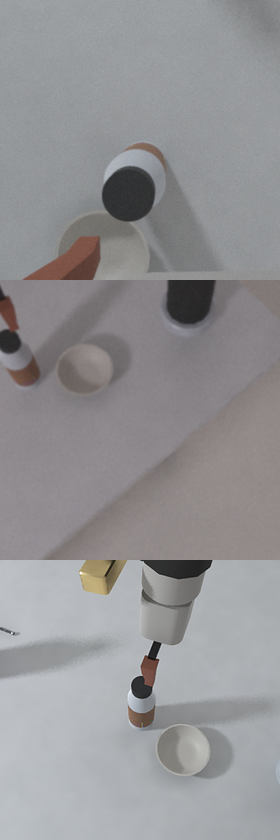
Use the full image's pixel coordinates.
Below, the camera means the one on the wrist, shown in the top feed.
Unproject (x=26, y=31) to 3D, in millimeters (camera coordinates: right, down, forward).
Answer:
(-105, -100, 290)

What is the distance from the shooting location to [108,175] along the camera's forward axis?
0.649 ft

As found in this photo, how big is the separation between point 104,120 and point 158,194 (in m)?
0.117

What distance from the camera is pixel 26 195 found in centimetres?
30.3

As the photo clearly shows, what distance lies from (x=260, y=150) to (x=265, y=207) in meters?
0.055

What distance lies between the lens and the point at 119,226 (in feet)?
0.958

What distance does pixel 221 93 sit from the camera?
279mm

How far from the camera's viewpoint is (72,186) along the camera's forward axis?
298 mm

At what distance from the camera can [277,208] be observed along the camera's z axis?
0.283 metres

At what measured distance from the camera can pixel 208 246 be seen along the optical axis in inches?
11.48

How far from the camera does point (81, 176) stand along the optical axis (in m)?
0.297

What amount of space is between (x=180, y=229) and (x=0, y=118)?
0.202 m

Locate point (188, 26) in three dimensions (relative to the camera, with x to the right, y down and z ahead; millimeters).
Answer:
(44, -104, 277)

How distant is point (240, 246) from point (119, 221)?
0.385ft
